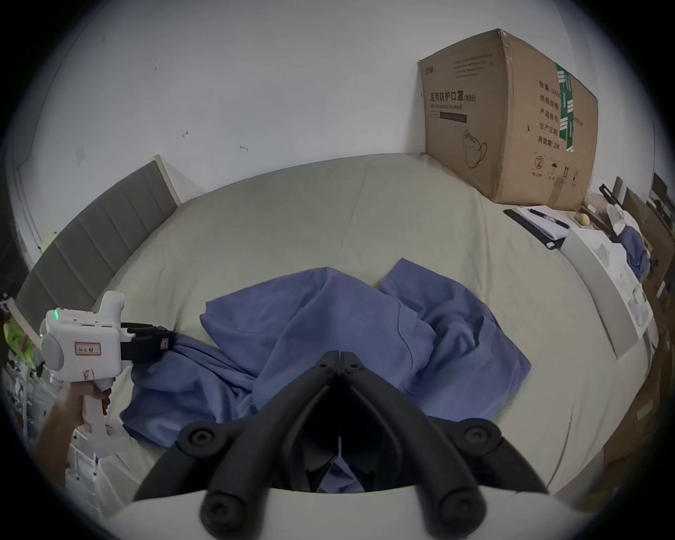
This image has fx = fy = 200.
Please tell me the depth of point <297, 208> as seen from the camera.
About 500 mm

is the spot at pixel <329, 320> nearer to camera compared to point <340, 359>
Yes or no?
No

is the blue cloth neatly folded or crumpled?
it's crumpled and spread out loosely.

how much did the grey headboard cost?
can't tell from the photo

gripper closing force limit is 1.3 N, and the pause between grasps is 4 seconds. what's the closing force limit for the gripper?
the closing force limit is 1.3 N.

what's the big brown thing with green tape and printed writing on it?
a cardboard box

